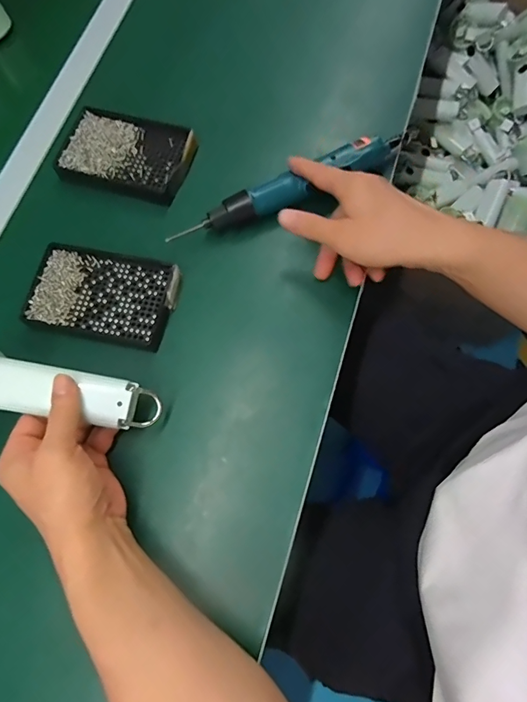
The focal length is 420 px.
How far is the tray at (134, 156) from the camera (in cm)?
47.2
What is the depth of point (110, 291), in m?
0.409
